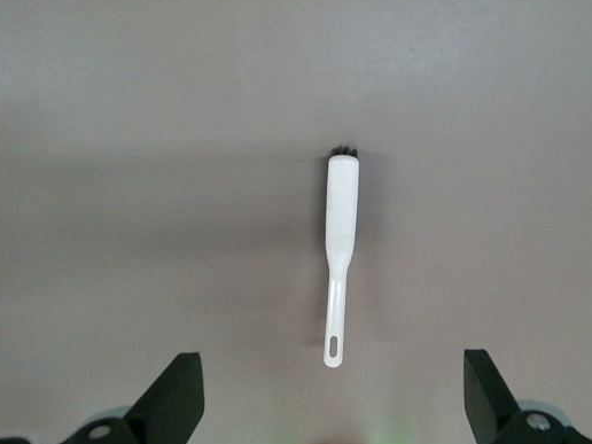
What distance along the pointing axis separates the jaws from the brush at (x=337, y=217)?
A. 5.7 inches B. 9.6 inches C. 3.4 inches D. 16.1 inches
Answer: D. 16.1 inches
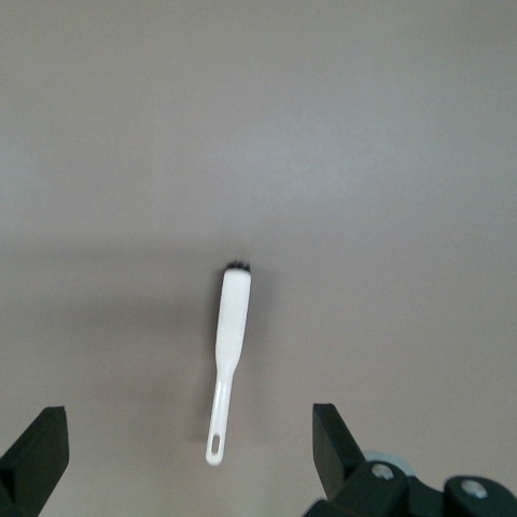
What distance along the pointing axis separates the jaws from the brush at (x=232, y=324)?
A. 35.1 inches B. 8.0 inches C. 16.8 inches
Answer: C. 16.8 inches
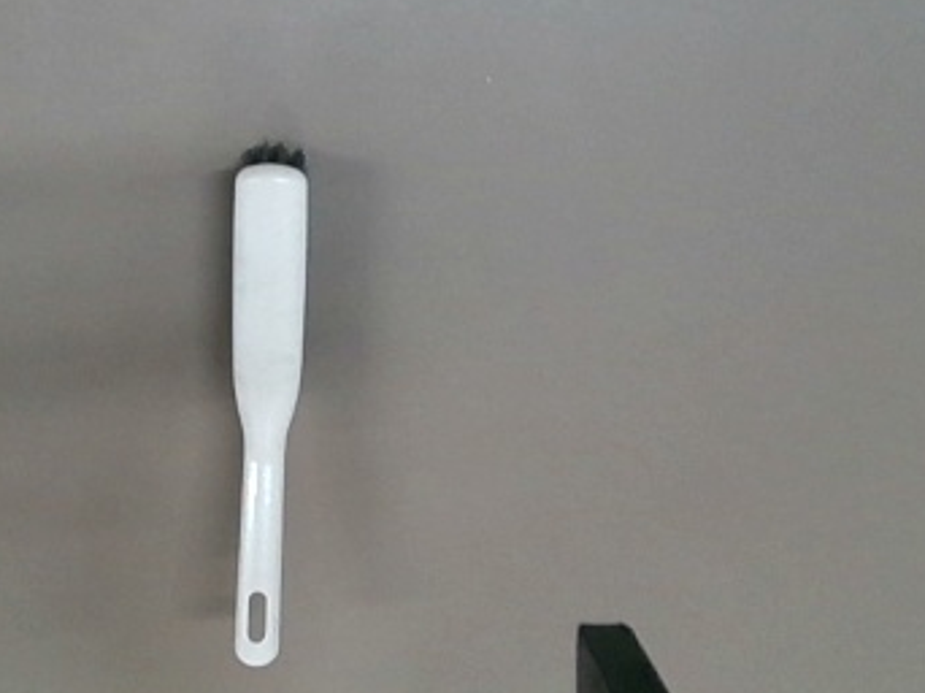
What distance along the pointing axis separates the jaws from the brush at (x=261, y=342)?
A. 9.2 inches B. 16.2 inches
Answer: B. 16.2 inches
